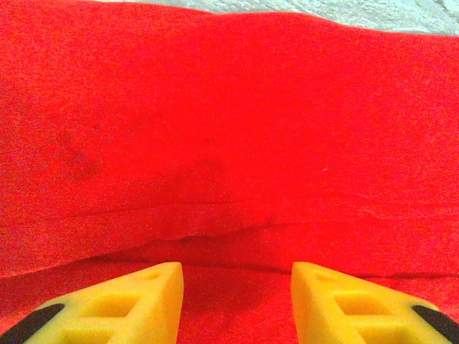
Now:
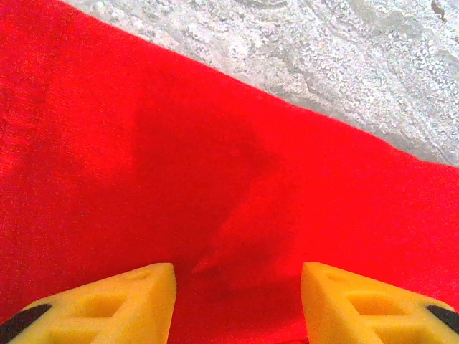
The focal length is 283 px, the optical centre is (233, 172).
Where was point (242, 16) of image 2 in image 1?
out of view
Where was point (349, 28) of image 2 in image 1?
out of view
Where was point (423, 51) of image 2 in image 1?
out of view
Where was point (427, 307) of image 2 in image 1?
on the gripper
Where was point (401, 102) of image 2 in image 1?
out of view
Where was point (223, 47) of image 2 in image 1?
out of view
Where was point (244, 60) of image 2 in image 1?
out of view
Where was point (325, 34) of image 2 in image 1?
out of view
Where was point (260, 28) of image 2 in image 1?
out of view
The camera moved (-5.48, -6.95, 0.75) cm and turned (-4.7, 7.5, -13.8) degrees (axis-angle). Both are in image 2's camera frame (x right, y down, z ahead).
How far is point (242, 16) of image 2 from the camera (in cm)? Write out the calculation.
Same point in image 1: out of view, so can't triangulate
Estimated depth ~ 9.7 cm
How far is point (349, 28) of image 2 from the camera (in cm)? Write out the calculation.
Same point in image 1: out of view, so can't triangulate
Estimated depth ~ 11.1 cm
